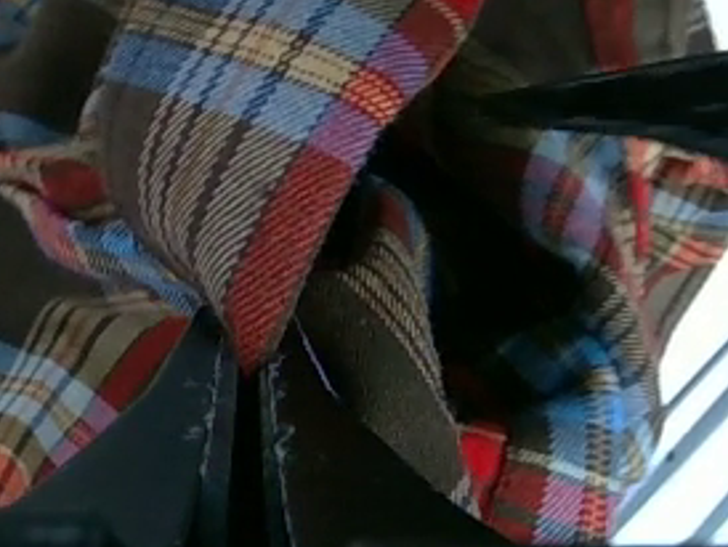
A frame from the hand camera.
camera-to-shirt at pixel (251, 94) distance (cm) = 12.7
straight-line distance the point at (86, 508) to the shirt at pixel (251, 94) (cm) = 6.3
depth at the point at (500, 152) (cm) = 20.8
farther from lens, the point at (176, 94) or the point at (561, 460) = point at (561, 460)
